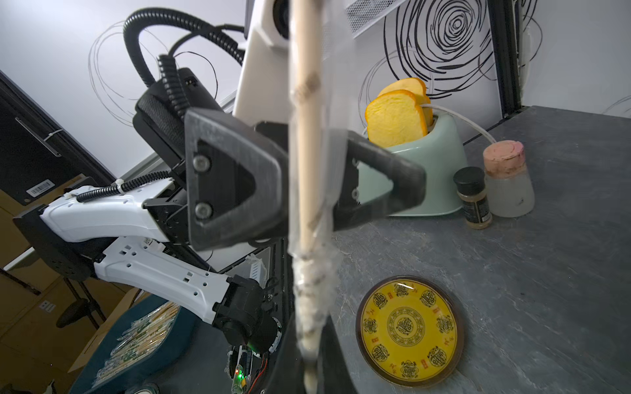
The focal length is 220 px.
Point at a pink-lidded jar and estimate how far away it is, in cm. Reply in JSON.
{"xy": [509, 184], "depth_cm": 34.5}
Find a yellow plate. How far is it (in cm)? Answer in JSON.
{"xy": [408, 326], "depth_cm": 33.4}
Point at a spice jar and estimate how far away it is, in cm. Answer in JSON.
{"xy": [470, 175], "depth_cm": 34.9}
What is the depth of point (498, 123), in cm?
58.8
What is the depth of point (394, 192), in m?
0.103
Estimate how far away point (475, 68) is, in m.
0.566
